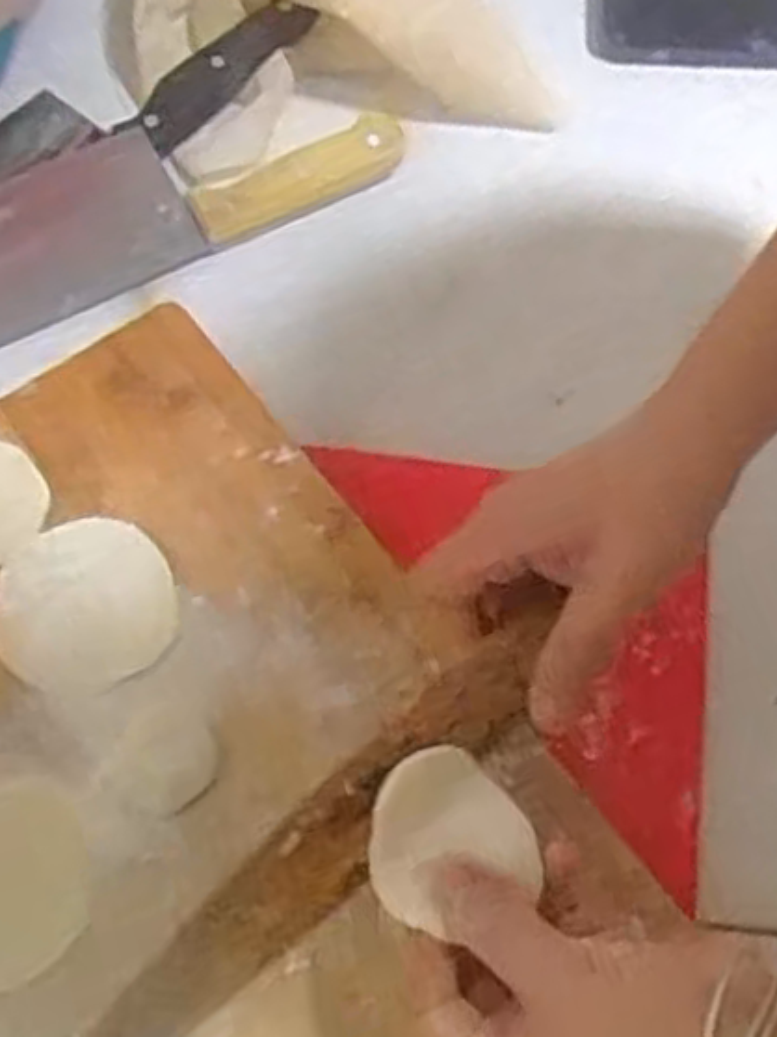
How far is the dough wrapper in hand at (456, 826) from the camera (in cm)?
37.9
